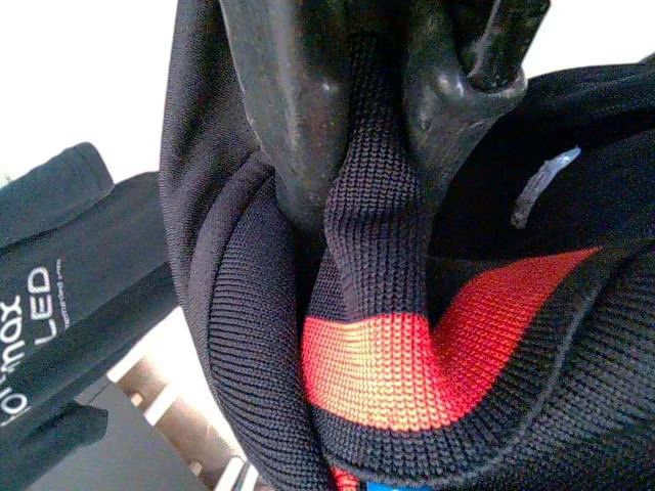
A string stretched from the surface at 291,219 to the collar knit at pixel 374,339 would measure 0.038 metres.
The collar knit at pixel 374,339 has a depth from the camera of 0.058 metres.
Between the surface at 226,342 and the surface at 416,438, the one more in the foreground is the surface at 416,438.
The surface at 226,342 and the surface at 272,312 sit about 0.011 metres from each other.
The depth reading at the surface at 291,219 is 0.089 metres.
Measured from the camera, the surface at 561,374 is 0.056 metres away.
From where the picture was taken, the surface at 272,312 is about 0.078 metres away.
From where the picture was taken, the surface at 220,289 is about 0.085 metres away.
